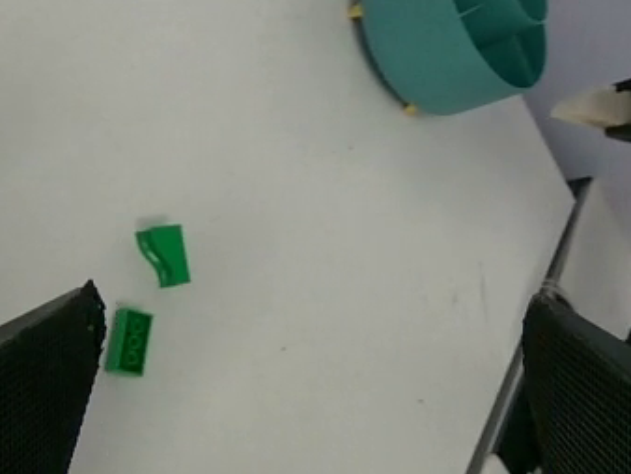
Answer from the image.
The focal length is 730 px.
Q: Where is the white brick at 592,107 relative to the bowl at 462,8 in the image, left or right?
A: right
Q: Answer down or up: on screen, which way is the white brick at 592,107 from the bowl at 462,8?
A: down
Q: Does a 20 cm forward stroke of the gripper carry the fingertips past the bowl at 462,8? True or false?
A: false
